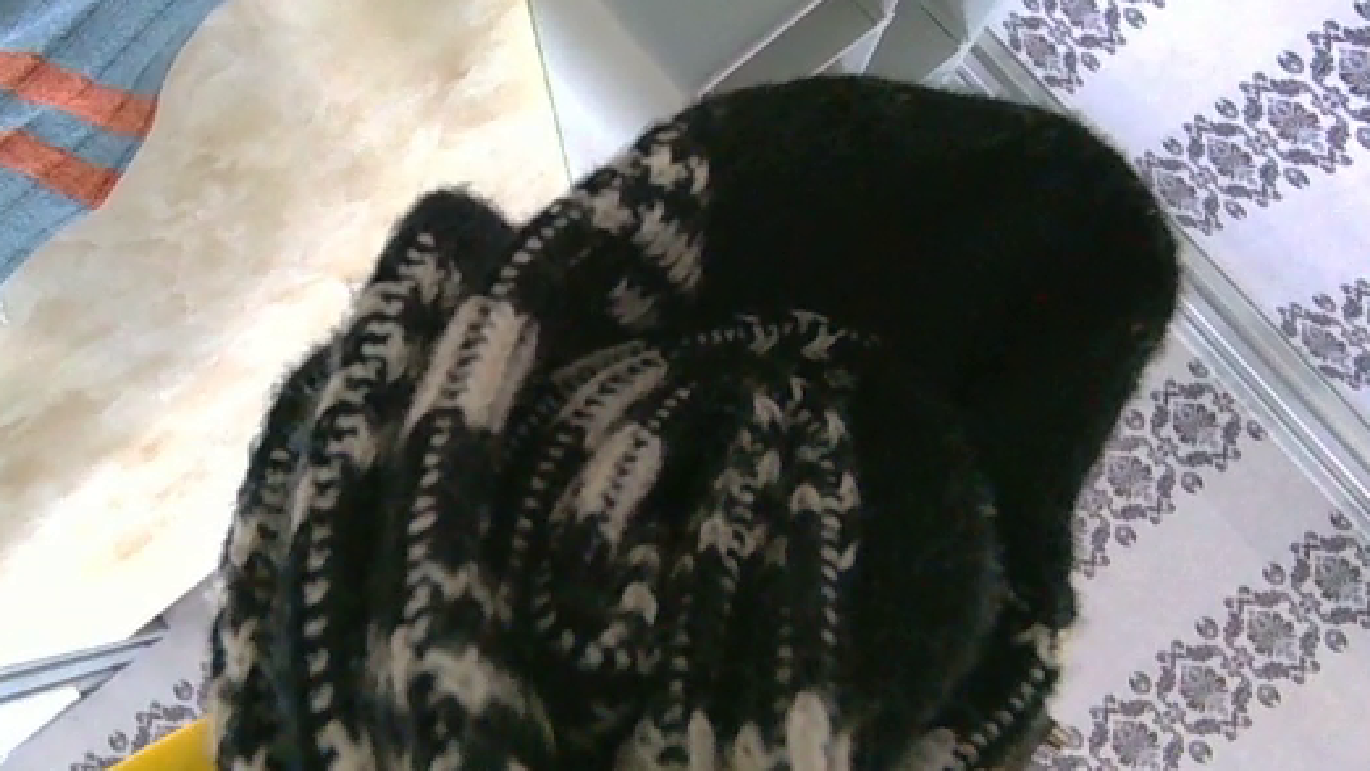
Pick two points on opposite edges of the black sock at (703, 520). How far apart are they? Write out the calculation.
Physical size ≈ 5.5 cm
Opposite edges: (234, 520), (1074, 520)
Size in pixels = 1074 - 234 = 840 px
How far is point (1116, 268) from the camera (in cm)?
7.0
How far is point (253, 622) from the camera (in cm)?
6.1
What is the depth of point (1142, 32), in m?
0.63
